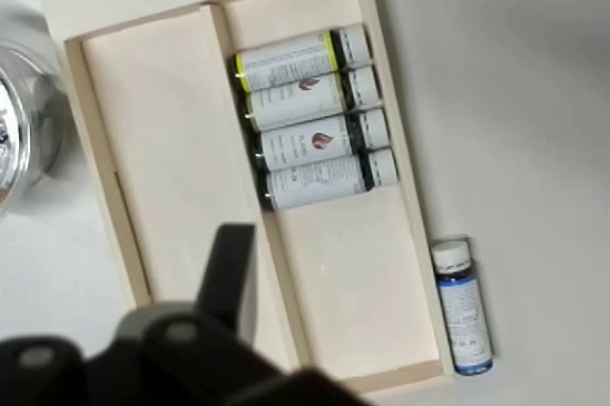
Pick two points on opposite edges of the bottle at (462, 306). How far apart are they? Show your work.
Physical span ≈ 8.8 cm
Edge pixels: (448, 238), (477, 374)
Apparent span = √((477 - 448)² + (374 - 238)²) = 139 px
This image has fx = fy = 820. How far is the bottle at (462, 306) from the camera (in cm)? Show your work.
Distance = focal length · physical span / apparent span = 820 · 8.8 / 139 = 51.9 cm
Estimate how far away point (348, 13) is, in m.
0.479
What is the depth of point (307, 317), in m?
0.511
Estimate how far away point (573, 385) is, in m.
0.511
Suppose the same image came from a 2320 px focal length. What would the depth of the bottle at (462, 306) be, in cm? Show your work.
Distance = focal length · physical span / apparent span = 2320 · 8.8 / 139 = 146.9 cm
